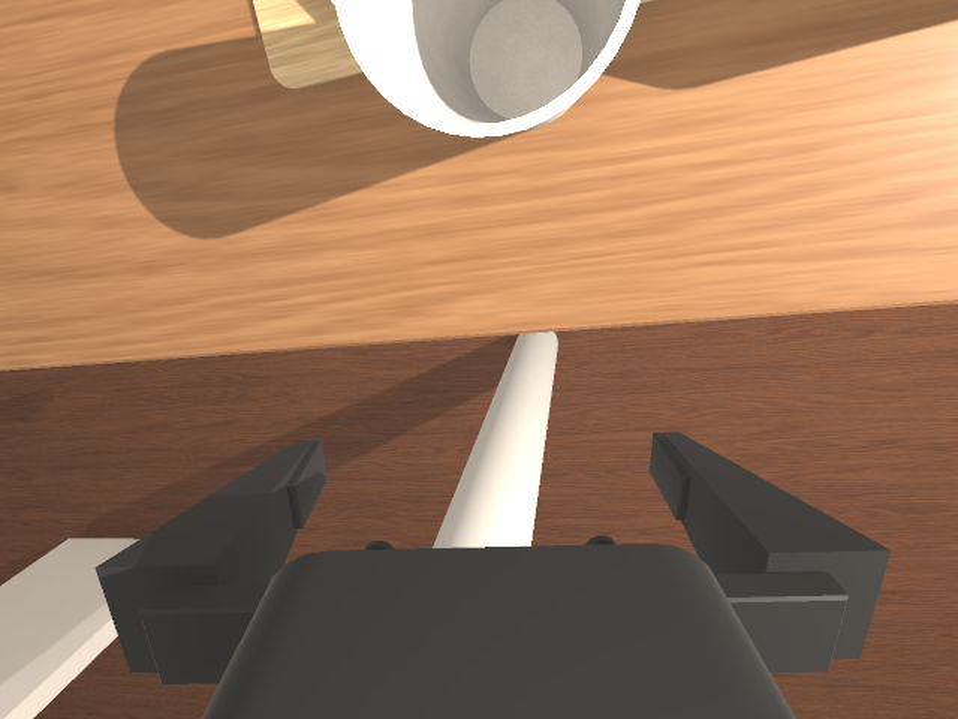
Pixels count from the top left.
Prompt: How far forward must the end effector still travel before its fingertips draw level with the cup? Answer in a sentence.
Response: The gripper's remaining advance to be level with the cup is 12.2 cm.

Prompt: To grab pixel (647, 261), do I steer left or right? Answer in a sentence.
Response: In the photo, pixel (647, 261) is found to the right of the gripper.

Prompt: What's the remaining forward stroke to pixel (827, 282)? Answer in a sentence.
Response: The along-axis distance from the fingertips to pixel (827, 282) works out to 10.0 cm.

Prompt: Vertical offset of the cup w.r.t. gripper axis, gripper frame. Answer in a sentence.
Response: Relative to where the jaws point in the wrist view, the cup is 11.5 cm up.

